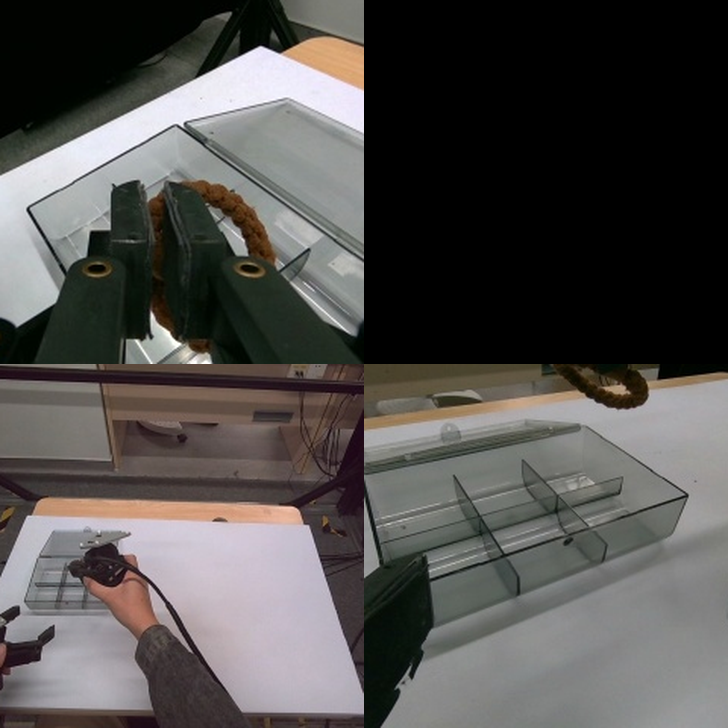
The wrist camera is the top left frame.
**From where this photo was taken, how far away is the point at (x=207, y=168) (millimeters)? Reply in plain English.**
The point at (x=207, y=168) sits 261 millimeters from the camera.

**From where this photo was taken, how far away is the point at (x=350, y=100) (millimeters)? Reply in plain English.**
The point at (x=350, y=100) sits 339 millimeters from the camera.

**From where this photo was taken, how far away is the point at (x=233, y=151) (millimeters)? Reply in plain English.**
The point at (x=233, y=151) sits 248 millimeters from the camera.

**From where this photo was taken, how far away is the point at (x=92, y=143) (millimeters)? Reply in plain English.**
The point at (x=92, y=143) sits 330 millimeters from the camera.

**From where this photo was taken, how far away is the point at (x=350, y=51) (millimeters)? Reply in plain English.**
The point at (x=350, y=51) sits 431 millimeters from the camera.

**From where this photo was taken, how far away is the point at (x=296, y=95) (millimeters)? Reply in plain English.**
The point at (x=296, y=95) sits 352 millimeters from the camera.

